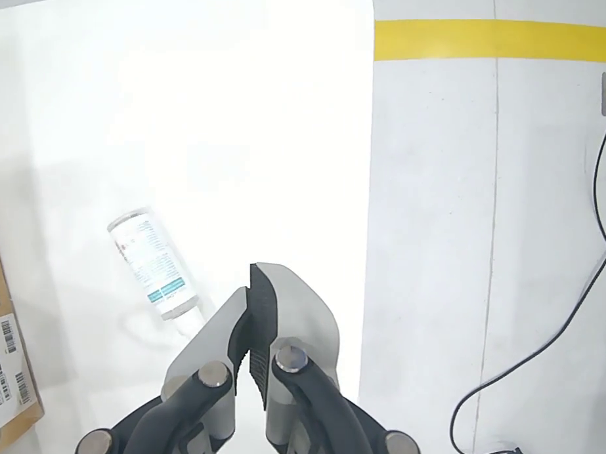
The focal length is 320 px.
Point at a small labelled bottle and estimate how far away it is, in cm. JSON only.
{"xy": [153, 271], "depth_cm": 30.6}
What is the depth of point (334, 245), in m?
0.296
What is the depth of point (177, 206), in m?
0.294
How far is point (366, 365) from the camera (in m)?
0.916
